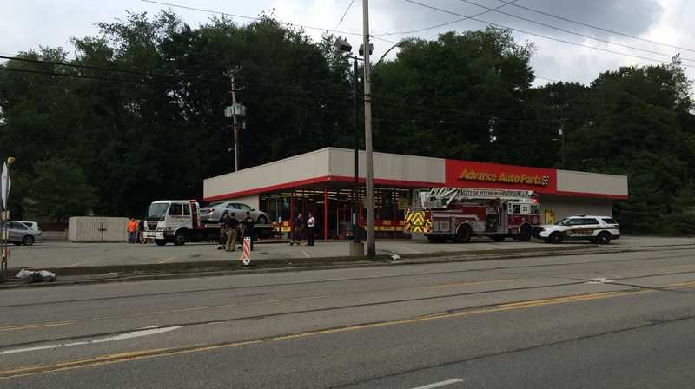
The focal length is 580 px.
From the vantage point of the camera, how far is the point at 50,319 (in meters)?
9.60

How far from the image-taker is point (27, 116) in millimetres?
66875

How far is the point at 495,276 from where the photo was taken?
16047 mm

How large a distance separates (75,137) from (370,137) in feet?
177

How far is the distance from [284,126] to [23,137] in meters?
30.5

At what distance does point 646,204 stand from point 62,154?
62.3m

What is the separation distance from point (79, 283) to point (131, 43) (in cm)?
5825

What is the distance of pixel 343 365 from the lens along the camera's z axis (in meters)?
6.45

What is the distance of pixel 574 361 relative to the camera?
674 cm

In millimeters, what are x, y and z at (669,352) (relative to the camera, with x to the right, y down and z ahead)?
(3969, 1955, 7184)

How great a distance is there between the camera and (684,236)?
4897 centimetres

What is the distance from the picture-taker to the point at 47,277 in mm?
15992

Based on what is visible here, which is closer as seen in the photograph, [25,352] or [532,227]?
[25,352]

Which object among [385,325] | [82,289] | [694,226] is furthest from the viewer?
[694,226]

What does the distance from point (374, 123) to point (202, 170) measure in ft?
65.2

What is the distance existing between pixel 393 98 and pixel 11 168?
45.8 metres

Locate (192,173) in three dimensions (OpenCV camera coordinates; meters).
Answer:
(-16.91, -2.32, 63.53)

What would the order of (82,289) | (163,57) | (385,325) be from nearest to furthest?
(385,325), (82,289), (163,57)

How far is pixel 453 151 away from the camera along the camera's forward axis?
216 feet

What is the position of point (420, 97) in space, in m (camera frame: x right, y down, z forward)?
(8.82, -11.78, 70.88)

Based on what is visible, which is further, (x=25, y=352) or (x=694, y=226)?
(x=694, y=226)

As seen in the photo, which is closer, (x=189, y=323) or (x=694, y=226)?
(x=189, y=323)

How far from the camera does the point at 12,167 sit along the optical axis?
66.2 meters
